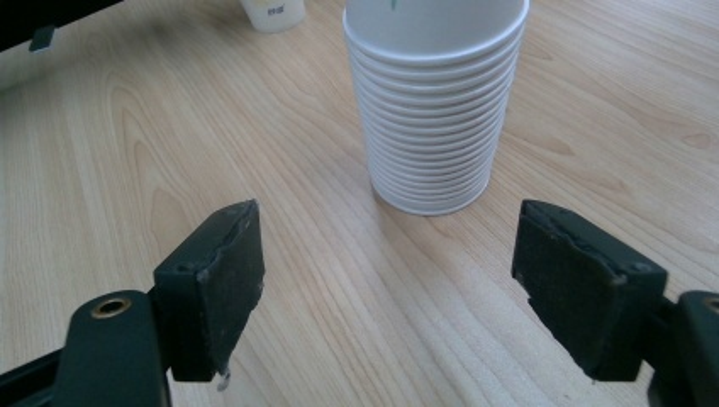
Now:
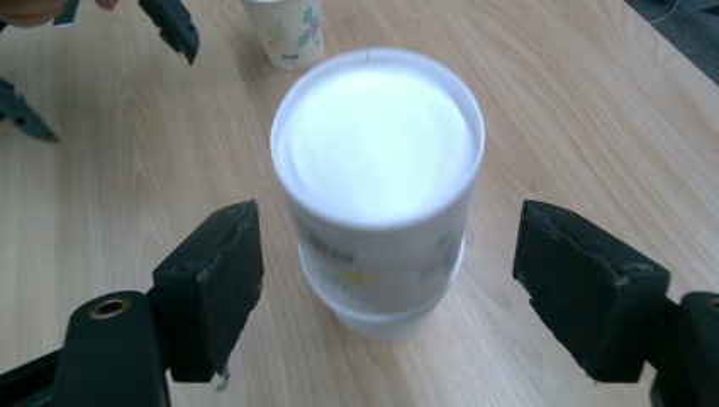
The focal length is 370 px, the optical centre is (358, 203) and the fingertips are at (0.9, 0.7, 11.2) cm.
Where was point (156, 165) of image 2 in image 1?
[155, 130]
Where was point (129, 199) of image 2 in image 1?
[130, 165]
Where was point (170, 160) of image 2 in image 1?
[169, 123]
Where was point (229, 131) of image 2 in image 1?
[229, 89]
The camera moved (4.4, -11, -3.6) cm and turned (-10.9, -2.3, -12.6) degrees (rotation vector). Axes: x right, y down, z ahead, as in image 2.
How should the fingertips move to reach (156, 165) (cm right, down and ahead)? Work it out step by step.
Same point in image 1: (155, 130)
Lens distortion: small
With the camera's turn undone = (155, 130) rotated by (10.9, 2.3, 12.6) degrees = (190, 12)
Shift in y = 12 - 165 = -153 px
Pixels from centre = 12 - 203 = -191 px
Depth = (focal length * move down - pixels from centre * move ahead) / shift = (370 * (-11) - (-191) * (-3.6)) / (-153) = (-4070 - 687.6) / (-153) = -4757.6 / (-153) = 31.1 cm
Right of the camera = (x - centre x) * depth / focal length = (156 - 358) * 31.1 / 370 = -17.0 cm
Down from the camera = (y - centre y) * depth / focal length = (165 - 203) * 31.1 / 370 = -3.2 cm
Offset = (right, down, depth) - fingertips = (-17.0, -3.2, 31.1) - (0.9, 0.7, 11.2) = (-17.9, -3.9, 19.9) cm
If I closed now, would that point be between the fingertips? no
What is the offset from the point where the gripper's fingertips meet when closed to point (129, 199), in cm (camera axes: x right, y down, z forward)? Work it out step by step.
Same point in image 1: (130, 165)
Lens distortion: small
With the camera's turn undone = (130, 165) rotated by (10.9, 2.3, 12.6) degrees = (161, 44)
Shift in y = 44 - 199 = -155 px
Pixels from centre = 44 - 203 = -159 px
Depth = (focal length * move down - pixels from centre * move ahead) / shift = (370 * (-11) - (-159) * (-3.6)) / (-155) = (-4070 - 572.4) / (-155) = -4642.4 / (-155) = 30.0 cm
Right of the camera: about -18.8 cm
Down from the camera: about -0.3 cm
Offset = (right, down, depth) - fingertips = (-18.8, -0.3, 30.0) - (0.9, 0.7, 11.2) = (-19.7, -1.0, 18.8) cm
If I closed now, would that point be between the fingertips? no
